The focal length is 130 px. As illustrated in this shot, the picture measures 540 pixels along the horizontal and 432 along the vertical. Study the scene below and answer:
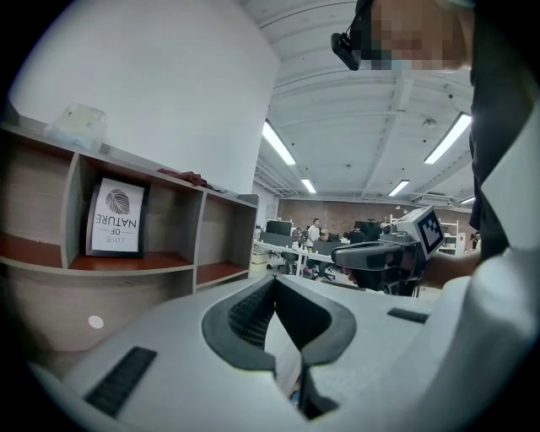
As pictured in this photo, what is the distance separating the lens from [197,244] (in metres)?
0.314

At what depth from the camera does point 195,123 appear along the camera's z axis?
0.372 meters

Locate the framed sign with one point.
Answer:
[116,218]

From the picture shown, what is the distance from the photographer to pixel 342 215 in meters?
4.397

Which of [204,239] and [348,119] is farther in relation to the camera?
[348,119]

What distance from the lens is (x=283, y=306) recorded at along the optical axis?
0.089 meters

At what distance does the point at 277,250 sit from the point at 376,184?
3686mm

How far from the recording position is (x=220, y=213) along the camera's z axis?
525mm

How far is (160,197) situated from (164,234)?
117mm

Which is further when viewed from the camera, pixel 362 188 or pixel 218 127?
pixel 362 188

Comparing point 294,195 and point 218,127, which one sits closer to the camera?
point 218,127

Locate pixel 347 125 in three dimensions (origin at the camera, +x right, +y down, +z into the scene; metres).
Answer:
(1.214, -1.434, 1.616)

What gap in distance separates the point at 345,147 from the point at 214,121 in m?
2.611

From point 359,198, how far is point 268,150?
3.804 metres

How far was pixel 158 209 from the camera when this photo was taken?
0.311 meters

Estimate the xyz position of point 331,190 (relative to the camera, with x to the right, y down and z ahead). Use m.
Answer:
(2.168, -0.879, 4.334)

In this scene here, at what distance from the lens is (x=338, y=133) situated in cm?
185.4

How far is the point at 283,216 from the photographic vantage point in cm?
519.7
